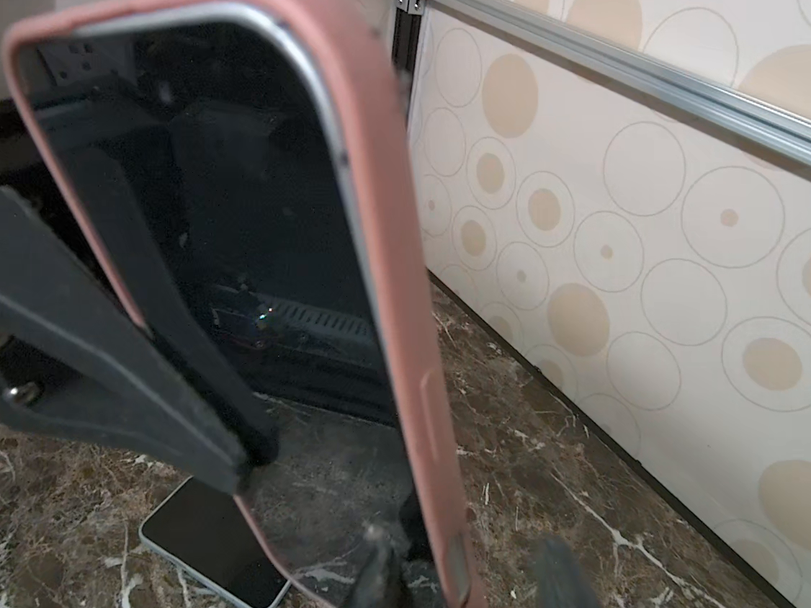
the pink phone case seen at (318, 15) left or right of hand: Left
